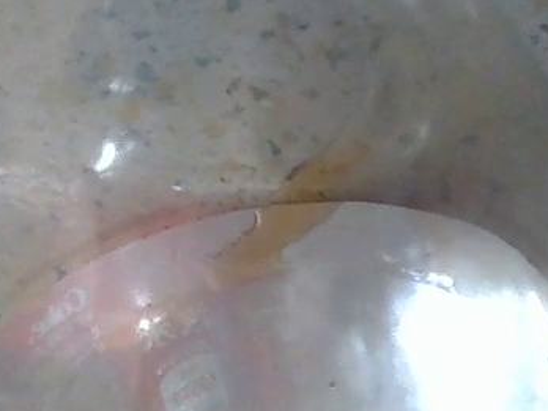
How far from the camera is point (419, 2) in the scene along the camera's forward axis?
0.250 ft

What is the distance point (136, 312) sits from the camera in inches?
3.66

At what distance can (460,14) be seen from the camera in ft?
0.251

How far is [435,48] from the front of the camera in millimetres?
79

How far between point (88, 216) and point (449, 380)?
0.193 feet

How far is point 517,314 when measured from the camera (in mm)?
85

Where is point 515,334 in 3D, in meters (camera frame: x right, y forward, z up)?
(0.034, 0.085, -0.018)

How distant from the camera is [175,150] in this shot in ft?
0.290

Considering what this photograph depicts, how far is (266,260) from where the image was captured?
90 millimetres

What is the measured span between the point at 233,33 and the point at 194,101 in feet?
0.036

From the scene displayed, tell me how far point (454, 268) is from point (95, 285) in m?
0.054

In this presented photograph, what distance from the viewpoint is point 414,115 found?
3.25 inches

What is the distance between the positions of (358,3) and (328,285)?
3.9cm

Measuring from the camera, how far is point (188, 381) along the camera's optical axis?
0.307 feet

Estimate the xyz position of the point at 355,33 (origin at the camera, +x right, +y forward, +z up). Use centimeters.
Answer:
(1.0, 7.9, 2.2)

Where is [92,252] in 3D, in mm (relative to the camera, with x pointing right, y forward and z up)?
(-28, 97, -7)

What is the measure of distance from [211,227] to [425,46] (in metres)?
0.039

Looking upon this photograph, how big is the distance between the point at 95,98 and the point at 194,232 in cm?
2.4
